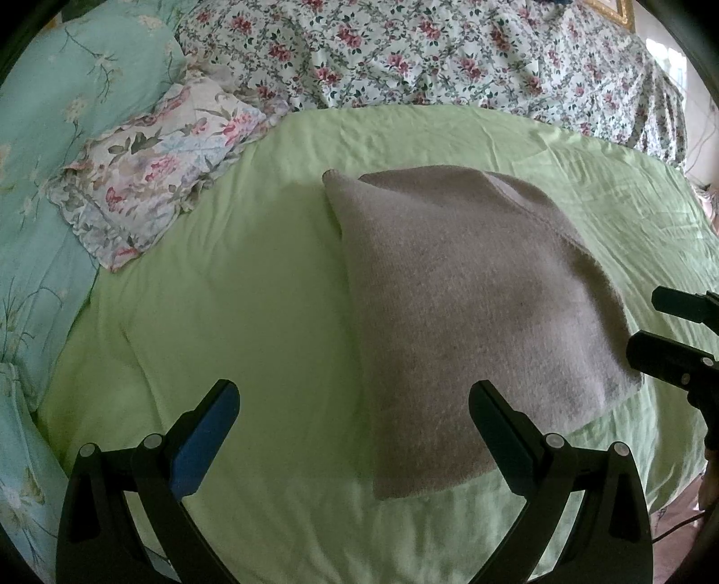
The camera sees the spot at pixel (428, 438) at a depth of 5.2 inches.
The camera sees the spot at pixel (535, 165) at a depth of 13.7 inches.
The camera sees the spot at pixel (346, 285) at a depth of 9.9 inches.
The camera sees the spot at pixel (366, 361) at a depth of 6.4 inches.
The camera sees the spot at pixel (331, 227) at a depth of 11.8 inches.
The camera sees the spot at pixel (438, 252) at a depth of 7.2 inches.
